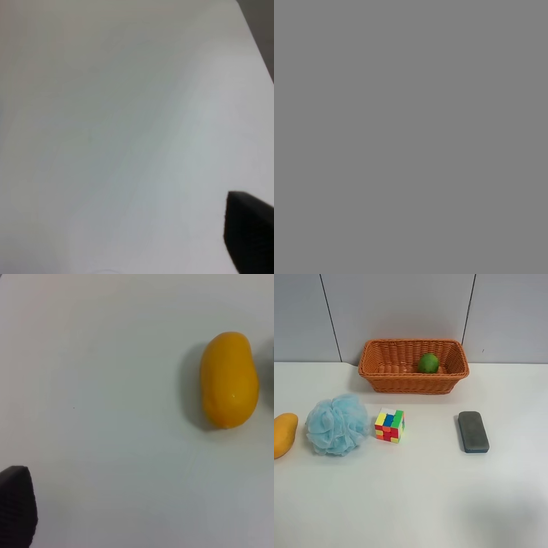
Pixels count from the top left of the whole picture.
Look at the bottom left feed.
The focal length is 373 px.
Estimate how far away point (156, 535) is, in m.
0.281
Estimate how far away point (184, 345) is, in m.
0.372
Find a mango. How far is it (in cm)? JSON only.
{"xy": [228, 379], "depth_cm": 29.5}
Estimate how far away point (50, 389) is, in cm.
35.0
